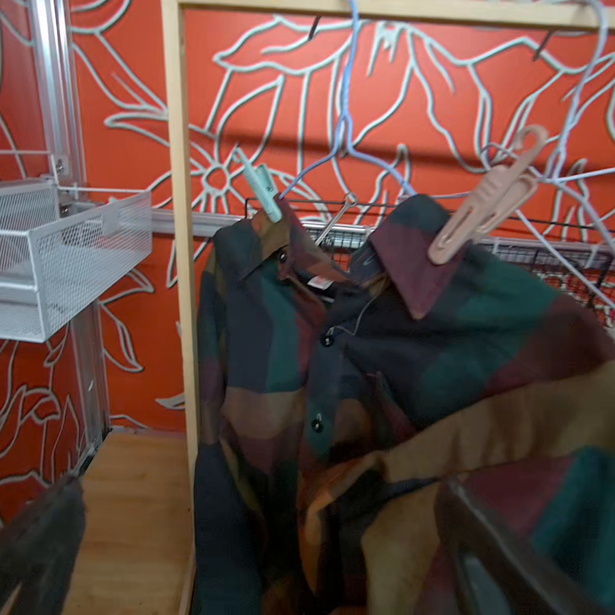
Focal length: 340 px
Advance the TCP 20 centimeters along its approach direction: would it remain short of the plaid shirt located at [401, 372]? Answer yes or no. no
L/R offset to the plaid shirt from the tips? right by 10 centimeters
